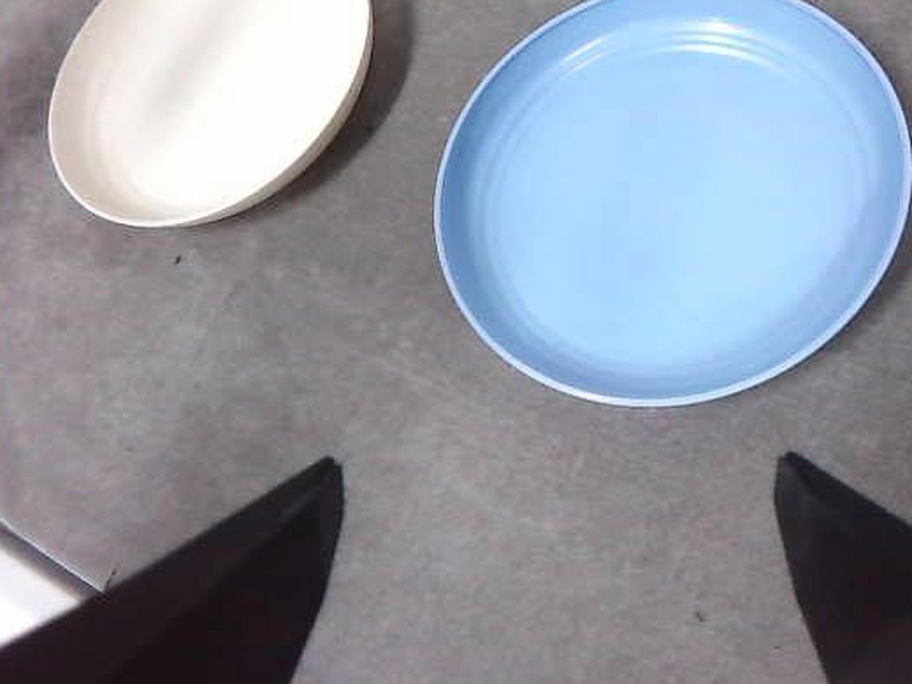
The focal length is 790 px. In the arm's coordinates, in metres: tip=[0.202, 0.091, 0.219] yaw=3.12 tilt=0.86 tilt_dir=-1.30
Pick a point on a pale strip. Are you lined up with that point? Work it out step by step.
Pale strip: at (18, 582)
Where the gripper would land, going straight down: (725, 592)
Error right in the picture ≈ -0.328 m
Error up in the picture ≈ 0.006 m
Picture right, in the arm's axes = (cos(yaw), sin(yaw)) = (cos(3.12), sin(3.12)) = (-1.000, 0.022)
Picture up, in the arm's axes = (-sin(yaw), cos(yaw)) = (-0.022, -1.000)
Move = error right * picture right + error up * picture up = -0.328 * (-1.000, 0.022) + 0.006 * (-0.022, -1.000) = (0.328, -0.013) m
Target = tip + move = (0.202, 0.091) + (0.328, -0.013) = (0.530, 0.078) m
Length of the move = sqrt(0.328^2 + (-0.013)^2) = 0.328 m
Lined up (within 0.02 m)? 0.328 >= 0.02, so no
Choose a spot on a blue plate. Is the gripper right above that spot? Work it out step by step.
Blue plate: at (675, 187)
Where the gripper would land, going straight down: (725, 592)
Error right in the picture ≈ -0.007 m
Error up in the picture ≈ 0.168 m
Picture right, in the arm's axes = (cos(yaw), sin(yaw)) = (cos(3.12), sin(3.12)) = (-1.000, 0.022)
Picture up, in the arm's axes = (-sin(yaw), cos(yaw)) = (-0.022, -1.000)
Move = error right * picture right + error up * picture up = -0.007 * (-1.000, 0.022) + 0.168 * (-0.022, -1.000) = (0.003, -0.168) m
Target = tip + move = (0.202, 0.091) + (0.003, -0.168) = (0.205, -0.077) m
Length of the move = sqrt(0.003^2 + (-0.168)^2) = 0.168 m
Lined up (within 0.02 m)? 0.168 >= 0.02, so no
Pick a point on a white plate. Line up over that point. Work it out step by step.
White plate: at (211, 67)
Where the gripper would land, going straight down: (725, 592)
Error right in the picture ≈ -0.265 m
Error up in the picture ≈ 0.282 m
Picture right, in the arm's axes = (cos(yaw), sin(yaw)) = (cos(3.12), sin(3.12)) = (-1.000, 0.022)
Picture up, in the arm's axes = (-sin(yaw), cos(yaw)) = (-0.022, -1.000)
Move = error right * picture right + error up * picture up = -0.265 * (-1.000, 0.022) + 0.282 * (-0.022, -1.000) = (0.259, -0.288) m
Target = tip + move = (0.202, 0.091) + (0.259, -0.288) = (0.461, -0.197) m
Length of the move = sqrt(0.259^2 + (-0.288)^2) = 0.387 m
Lined up before moving (within 0.02 m)? 0.387 >= 0.02, so no
